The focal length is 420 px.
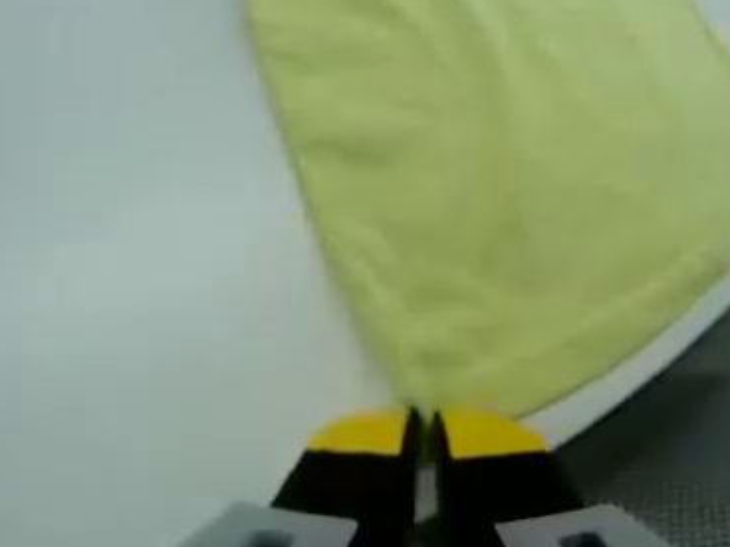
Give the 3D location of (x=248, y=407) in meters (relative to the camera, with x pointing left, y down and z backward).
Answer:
(0.035, 0.040, -0.119)

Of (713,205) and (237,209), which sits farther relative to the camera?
(713,205)

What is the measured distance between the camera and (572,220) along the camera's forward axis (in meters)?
0.15

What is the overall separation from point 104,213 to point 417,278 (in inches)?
4.39

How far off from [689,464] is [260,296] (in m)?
0.19

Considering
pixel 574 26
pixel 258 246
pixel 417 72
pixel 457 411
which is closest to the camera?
pixel 457 411

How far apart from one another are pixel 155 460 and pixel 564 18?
0.889ft

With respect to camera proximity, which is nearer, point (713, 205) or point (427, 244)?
point (427, 244)

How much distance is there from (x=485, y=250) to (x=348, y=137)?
0.06 metres

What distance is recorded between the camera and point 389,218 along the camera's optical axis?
13.8 cm

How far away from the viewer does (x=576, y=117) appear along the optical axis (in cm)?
16.1

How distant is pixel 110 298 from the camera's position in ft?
0.40

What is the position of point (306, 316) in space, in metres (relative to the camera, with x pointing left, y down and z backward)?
(0.018, 0.013, -0.128)

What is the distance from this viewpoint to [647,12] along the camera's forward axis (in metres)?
0.20

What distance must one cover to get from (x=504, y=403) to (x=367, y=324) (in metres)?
0.05

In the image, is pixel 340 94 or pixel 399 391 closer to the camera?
pixel 399 391

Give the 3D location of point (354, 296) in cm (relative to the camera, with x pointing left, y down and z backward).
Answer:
(0.3, 0.7, -13.0)

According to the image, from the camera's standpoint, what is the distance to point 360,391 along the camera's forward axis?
123mm

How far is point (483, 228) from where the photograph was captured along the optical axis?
141mm

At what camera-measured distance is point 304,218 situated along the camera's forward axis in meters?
0.14

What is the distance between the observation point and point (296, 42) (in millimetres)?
151

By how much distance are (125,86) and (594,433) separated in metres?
0.23

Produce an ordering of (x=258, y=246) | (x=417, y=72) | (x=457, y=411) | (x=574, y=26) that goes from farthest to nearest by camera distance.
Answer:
(x=574, y=26) > (x=417, y=72) > (x=258, y=246) > (x=457, y=411)
